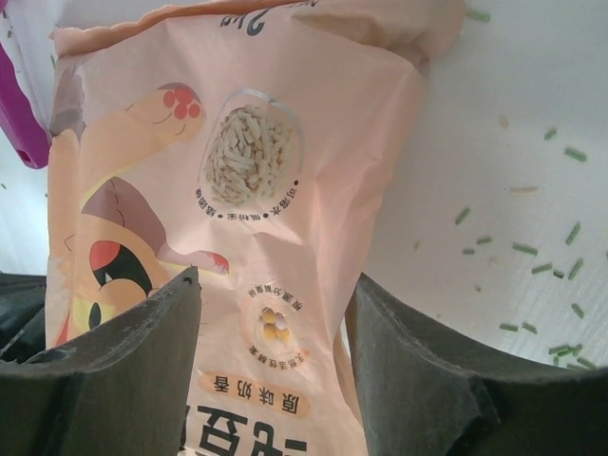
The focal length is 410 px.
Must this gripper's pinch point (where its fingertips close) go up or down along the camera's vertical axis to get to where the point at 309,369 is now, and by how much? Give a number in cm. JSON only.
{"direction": "down", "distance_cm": 4.0}

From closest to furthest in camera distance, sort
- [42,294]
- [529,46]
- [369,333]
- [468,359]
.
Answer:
[468,359] → [369,333] → [529,46] → [42,294]

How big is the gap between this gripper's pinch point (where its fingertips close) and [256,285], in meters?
0.020

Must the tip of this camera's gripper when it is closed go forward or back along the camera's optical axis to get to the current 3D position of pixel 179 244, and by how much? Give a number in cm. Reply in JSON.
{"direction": "forward", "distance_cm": 2.5}

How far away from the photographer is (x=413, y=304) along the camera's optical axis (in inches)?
8.55

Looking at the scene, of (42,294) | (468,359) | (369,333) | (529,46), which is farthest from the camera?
(42,294)

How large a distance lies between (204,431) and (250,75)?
15.3 cm

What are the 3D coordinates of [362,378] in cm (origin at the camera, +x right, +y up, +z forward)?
(1.7, -4.4, 12.1)

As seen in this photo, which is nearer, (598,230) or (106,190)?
(598,230)

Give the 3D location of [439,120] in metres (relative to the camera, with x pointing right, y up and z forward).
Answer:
(0.054, 0.043, 0.168)

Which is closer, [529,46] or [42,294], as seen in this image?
[529,46]

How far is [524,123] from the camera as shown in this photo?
6.05 inches

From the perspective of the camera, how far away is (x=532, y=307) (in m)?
0.184

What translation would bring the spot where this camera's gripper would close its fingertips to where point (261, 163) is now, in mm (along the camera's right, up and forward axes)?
(-4, 41, 5)

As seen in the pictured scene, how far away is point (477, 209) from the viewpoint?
0.177 meters

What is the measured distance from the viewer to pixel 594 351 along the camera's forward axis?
17.9 centimetres

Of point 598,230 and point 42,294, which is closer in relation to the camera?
point 598,230

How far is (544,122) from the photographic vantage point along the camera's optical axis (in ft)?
0.493

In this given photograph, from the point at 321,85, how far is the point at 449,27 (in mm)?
52

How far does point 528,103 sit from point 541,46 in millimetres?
19

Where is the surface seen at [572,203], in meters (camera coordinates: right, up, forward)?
(0.099, 0.009, 0.158)

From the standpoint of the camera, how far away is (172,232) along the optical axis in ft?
0.573

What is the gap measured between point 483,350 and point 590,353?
0.134 metres

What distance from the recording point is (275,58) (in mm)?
145

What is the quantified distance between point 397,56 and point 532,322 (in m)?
0.131

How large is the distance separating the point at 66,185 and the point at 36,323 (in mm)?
126

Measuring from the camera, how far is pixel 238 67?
6.07 inches
